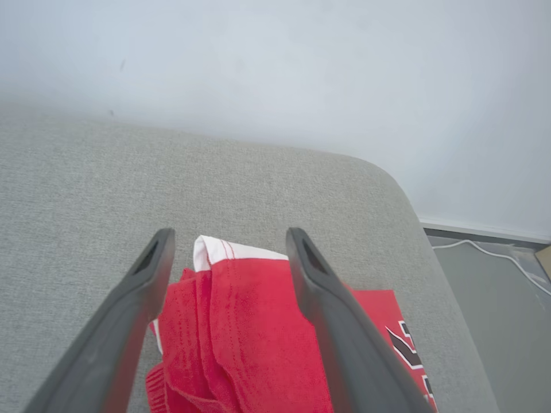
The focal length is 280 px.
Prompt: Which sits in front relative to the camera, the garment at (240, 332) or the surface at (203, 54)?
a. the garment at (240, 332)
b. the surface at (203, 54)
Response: a

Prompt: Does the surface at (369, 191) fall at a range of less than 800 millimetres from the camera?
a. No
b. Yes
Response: b

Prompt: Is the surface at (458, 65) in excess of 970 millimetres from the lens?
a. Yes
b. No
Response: b

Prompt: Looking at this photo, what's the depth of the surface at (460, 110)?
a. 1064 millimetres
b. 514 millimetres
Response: b

